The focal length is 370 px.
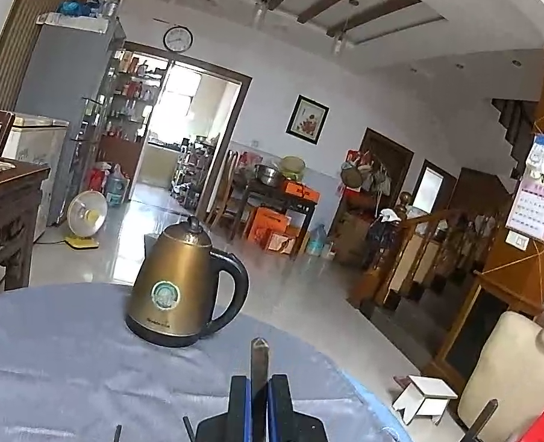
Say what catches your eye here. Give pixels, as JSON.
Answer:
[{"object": "slim metal utensil", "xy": [258, 420]}]

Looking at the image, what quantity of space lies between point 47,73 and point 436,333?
3.635 metres

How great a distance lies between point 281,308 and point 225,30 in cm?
348.2

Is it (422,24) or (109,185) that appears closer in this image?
(422,24)

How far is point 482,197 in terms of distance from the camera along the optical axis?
5.089 m

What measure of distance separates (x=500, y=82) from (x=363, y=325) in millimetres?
3110

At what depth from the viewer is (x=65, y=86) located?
2.391 metres

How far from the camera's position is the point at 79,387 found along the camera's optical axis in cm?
42.1

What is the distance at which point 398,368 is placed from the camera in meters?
2.332

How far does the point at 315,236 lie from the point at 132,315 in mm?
4541

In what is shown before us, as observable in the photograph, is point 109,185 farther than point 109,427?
Yes

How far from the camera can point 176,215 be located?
169.19 inches

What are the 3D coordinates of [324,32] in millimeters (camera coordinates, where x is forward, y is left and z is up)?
(3876, -615, 2207)

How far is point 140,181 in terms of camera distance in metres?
4.765

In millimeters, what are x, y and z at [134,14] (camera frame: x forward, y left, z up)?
(3819, 1598, 2627)

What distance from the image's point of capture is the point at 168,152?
187.47 inches

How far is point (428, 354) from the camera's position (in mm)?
2374

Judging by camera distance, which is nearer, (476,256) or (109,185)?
(476,256)
